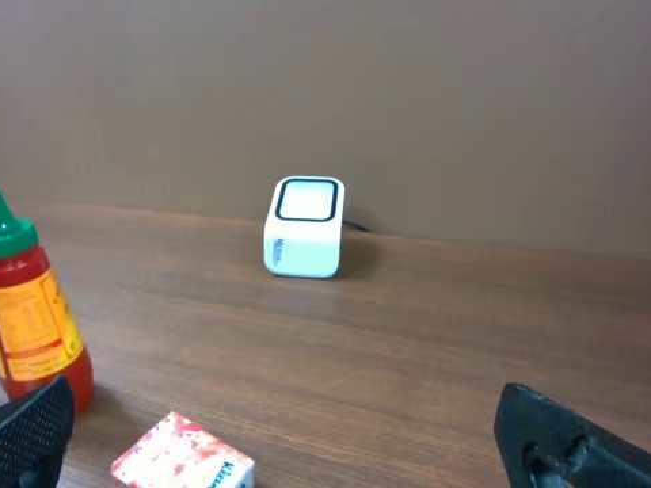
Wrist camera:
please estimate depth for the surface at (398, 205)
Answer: That's 62.7 centimeters.
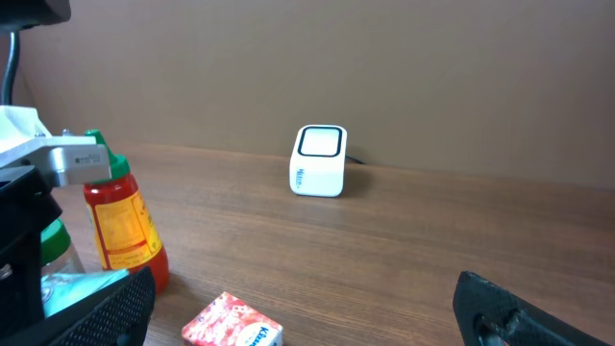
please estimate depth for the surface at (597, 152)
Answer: That's 50.8 centimeters.
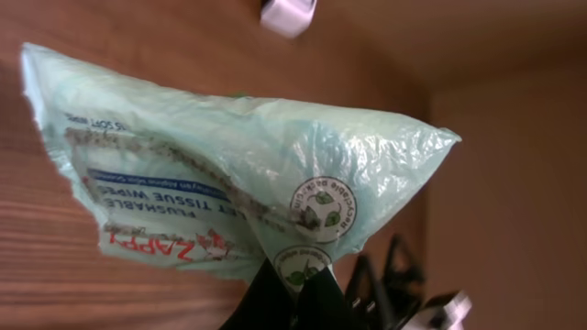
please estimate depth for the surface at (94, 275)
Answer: That's 34.5 centimeters.
